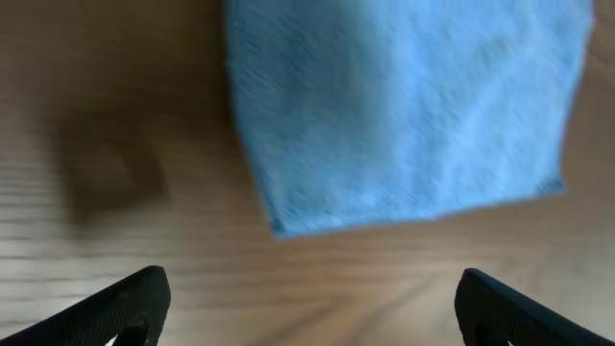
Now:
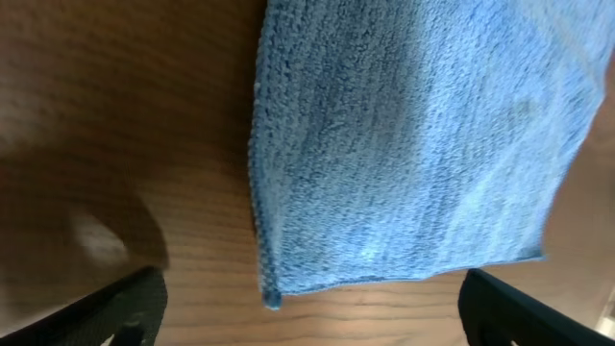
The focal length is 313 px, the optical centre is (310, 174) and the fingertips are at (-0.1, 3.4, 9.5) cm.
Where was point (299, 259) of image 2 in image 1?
[300, 202]
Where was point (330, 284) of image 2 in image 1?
[338, 227]
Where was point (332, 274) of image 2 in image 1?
[336, 217]
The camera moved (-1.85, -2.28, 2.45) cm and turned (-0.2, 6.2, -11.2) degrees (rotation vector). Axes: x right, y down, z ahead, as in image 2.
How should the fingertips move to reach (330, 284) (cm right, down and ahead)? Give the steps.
Same point in image 1: (338, 227)
Lens distortion: small
With the camera's turn undone = (338, 227) rotated by (0.2, -6.2, 11.2) degrees = (294, 227)
Disparity in y = 227 − 284 = -57 px
Pixels from centre = 227 − 174 = 53 px
Depth = (focal length × move down − pixels from centre × move ahead) ÷ disparity = (313 × (-2.28) − 53 × 2.45) ÷ (-57) = (-713.64 − 129.85) ÷ (-57) = -843.49 ÷ (-57) = 14.8 cm
Right of the camera = (x − centre x) × depth ÷ focal length = (330 − 310) × 14.8 ÷ 313 = 0.9 cm
Down from the camera = (y − centre y) × depth ÷ focal length = (284 − 174) × 14.8 ÷ 313 = 5.2 cm
Offset = (right, down, depth) − fingertips = (0.9, 5.2, 14.8) − (-0.1, 3.4, 9.5) = (1.0, 1.8, 5.3) cm
Between the fingers? no
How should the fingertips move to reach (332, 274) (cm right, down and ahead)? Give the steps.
Same point in image 1: (336, 217)
Lens distortion: small
With the camera's turn undone = (336, 217) rotated by (0.2, -6.2, 11.2) degrees = (294, 217)
Disparity in y = 217 − 274 = -57 px
Pixels from centre = 217 − 174 = 43 px
Depth = (focal length × move down − pixels from centre × move ahead) ÷ disparity = (313 × (-2.28) − 43 × 2.45) ÷ (-57) = (-713.64 − 105.35) ÷ (-57) = -818.99 ÷ (-57) = 14.4 cm
Right of the camera = (x − centre x) × depth ÷ focal length = (332 − 310) × 14.4 ÷ 313 = 1.0 cm
Down from the camera = (y − centre y) × depth ÷ focal length = (274 − 174) × 14.4 ÷ 313 = 4.6 cm
Offset = (right, down, depth) − fingertips = (1.0, 4.6, 14.4) − (-0.1, 3.4, 9.5) = (1.1, 1.2, 4.9) cm
Between the fingers? no
